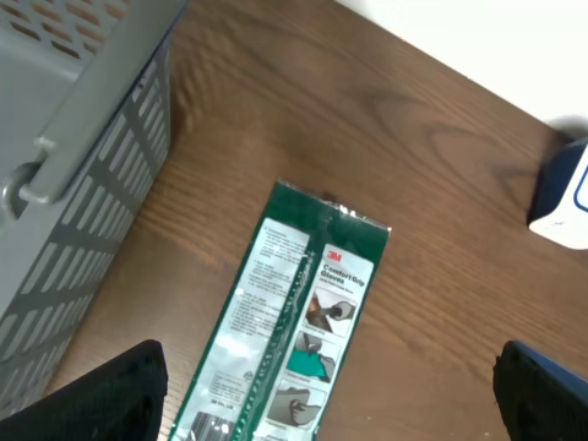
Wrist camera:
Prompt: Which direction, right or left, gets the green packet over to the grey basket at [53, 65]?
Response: Left.

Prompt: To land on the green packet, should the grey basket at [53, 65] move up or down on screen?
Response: Down.

